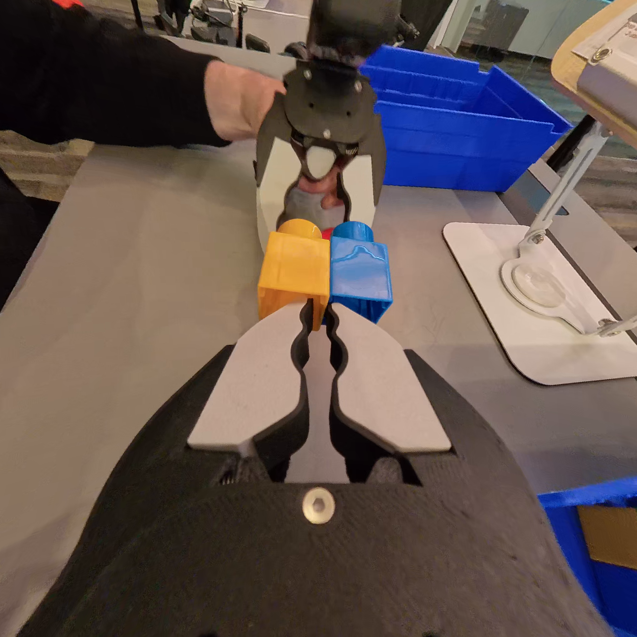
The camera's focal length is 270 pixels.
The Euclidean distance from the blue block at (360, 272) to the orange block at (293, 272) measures 0.03 m.
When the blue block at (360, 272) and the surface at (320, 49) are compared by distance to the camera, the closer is the blue block at (360, 272).
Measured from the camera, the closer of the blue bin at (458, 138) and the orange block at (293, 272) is the orange block.
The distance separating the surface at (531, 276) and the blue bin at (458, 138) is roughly 0.20 m.
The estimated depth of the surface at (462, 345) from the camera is 0.26 m.
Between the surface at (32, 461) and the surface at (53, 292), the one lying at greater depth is the surface at (53, 292).
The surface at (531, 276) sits 0.31 m from the camera.
